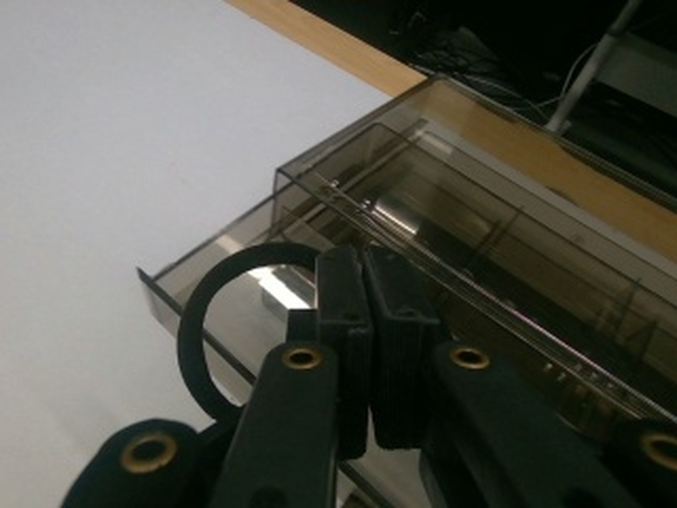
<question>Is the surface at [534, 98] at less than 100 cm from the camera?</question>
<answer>No</answer>
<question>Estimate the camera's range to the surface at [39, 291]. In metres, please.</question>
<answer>0.240 m</answer>
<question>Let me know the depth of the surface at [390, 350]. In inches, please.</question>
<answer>3.0 in</answer>
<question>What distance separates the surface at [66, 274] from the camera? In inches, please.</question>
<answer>9.9 in</answer>
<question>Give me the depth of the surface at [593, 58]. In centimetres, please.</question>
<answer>145.3 cm</answer>
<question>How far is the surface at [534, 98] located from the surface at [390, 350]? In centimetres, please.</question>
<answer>201.3 cm</answer>
